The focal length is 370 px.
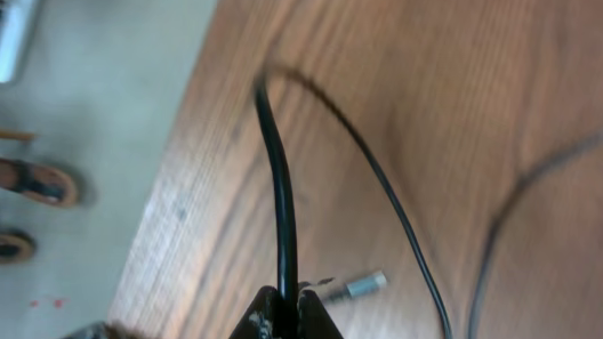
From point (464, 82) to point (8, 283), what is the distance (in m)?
1.507

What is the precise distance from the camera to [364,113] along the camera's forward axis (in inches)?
11.27

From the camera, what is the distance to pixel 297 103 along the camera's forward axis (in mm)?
294

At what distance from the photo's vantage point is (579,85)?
26.9cm

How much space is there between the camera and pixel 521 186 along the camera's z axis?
26.5 cm

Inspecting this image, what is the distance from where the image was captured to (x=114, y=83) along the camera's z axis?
1247 millimetres

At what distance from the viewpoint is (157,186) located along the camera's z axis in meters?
0.301

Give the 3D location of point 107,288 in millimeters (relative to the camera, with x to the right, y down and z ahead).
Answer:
(-608, 373, 1133)

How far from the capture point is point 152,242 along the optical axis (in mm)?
295

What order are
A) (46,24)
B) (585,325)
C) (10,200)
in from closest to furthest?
(585,325) → (10,200) → (46,24)

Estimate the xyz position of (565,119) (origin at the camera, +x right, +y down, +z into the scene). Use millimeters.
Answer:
(187, -36, 267)

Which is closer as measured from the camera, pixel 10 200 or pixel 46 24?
pixel 10 200

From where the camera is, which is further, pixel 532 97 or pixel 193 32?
pixel 193 32

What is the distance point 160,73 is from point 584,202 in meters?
1.219

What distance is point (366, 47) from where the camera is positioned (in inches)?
11.54

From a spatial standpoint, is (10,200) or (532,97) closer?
(532,97)

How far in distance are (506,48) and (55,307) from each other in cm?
140.0

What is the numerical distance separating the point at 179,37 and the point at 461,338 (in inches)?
48.67

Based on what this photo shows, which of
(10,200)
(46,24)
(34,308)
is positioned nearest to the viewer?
(34,308)

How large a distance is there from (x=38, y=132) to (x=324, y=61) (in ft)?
4.442

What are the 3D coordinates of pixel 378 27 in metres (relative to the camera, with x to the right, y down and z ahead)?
(0.060, -0.111, 0.294)

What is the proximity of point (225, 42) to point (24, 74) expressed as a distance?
54.92 inches

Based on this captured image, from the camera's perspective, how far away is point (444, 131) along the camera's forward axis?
277 mm
